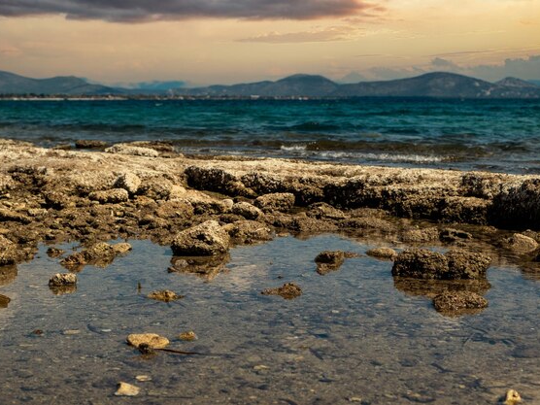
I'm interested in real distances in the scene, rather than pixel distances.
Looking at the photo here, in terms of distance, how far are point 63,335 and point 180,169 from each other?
982 cm

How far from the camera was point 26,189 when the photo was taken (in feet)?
46.6

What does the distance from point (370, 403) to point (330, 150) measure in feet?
89.3

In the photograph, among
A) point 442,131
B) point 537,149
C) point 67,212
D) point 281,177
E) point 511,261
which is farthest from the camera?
point 442,131

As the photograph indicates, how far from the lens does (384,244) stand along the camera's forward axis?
36.8 feet

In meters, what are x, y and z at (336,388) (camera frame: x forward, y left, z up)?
(5.48, -0.57, -1.59)

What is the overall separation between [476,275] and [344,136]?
100 feet

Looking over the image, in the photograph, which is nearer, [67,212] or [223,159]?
[67,212]

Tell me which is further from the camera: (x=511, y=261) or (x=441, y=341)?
(x=511, y=261)

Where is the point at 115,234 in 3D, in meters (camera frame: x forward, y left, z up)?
(11.54, 2.80, -0.58)

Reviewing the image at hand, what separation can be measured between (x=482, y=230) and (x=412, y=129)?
32438 millimetres

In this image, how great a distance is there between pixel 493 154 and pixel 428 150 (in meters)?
3.34

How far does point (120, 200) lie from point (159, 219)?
1.77m

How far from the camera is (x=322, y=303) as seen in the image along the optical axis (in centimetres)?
769

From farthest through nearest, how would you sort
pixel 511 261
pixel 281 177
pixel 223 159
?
pixel 223 159 → pixel 281 177 → pixel 511 261

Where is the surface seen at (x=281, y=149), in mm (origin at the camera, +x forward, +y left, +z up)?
(32379, -566, 2709)

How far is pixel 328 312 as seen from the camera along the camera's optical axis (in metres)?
7.38

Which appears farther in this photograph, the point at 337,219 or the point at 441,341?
the point at 337,219

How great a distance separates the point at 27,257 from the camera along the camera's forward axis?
981 cm

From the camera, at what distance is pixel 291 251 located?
10526 mm

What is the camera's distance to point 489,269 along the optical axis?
31.4 ft

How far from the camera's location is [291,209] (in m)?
14.3

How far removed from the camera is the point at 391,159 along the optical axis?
26.5 m
